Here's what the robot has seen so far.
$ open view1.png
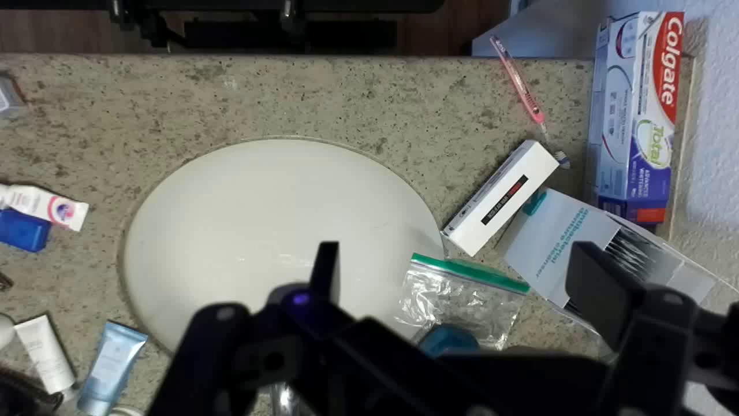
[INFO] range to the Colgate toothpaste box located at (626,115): 47.6 cm
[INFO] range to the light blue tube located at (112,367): 53.8 cm
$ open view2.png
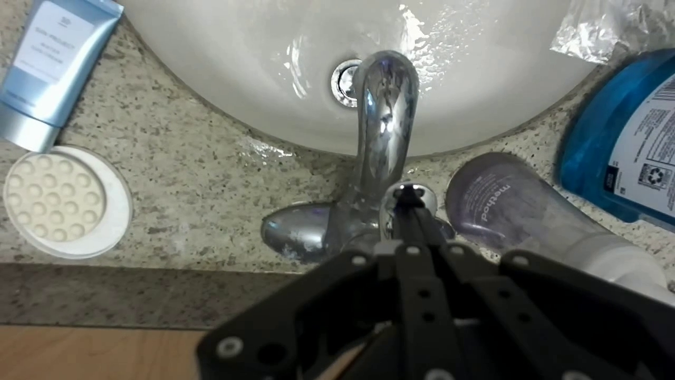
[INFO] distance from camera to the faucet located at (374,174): 25.0 cm
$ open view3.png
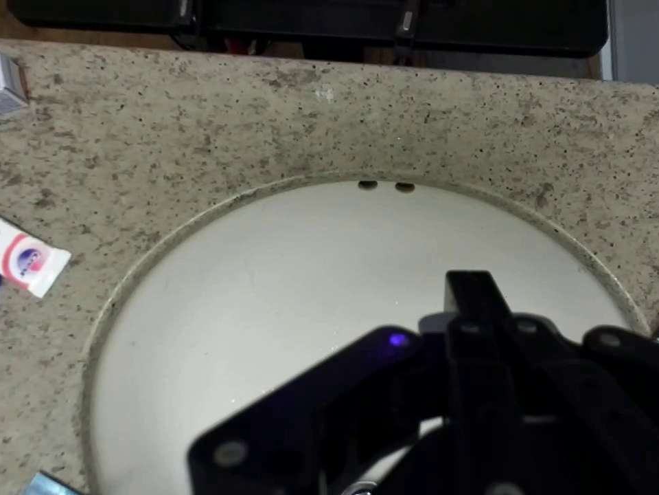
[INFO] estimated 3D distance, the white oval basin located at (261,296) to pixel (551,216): 23.5 cm
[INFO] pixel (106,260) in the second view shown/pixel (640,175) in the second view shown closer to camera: pixel (640,175) in the second view shown
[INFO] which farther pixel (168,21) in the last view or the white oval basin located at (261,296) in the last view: pixel (168,21) in the last view
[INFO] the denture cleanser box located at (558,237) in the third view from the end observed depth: 46.1 cm
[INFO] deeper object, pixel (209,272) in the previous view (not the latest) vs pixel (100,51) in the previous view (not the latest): pixel (209,272) in the previous view (not the latest)
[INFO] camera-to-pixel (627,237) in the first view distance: 45.4 cm
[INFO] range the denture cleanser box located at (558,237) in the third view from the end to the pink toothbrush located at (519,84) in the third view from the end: 19.8 cm
